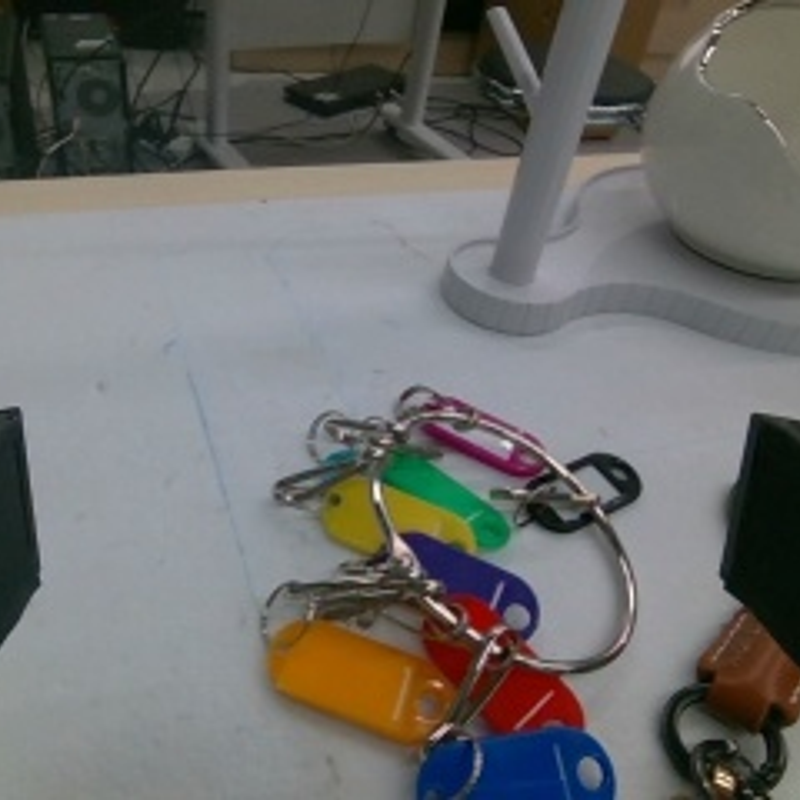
Prompt: Drawing a vertical line through the yellow tag at (358,678), how many of the orange tag at (761,688) and the yellow tag at (358,678) lie strictly to its right in the picture: none or one?
Response: one

Prompt: Starting at the yellow tag at (358,678) in the picture, which direction, left or right, leads horizontally to the orange tag at (761,688)?
Response: right

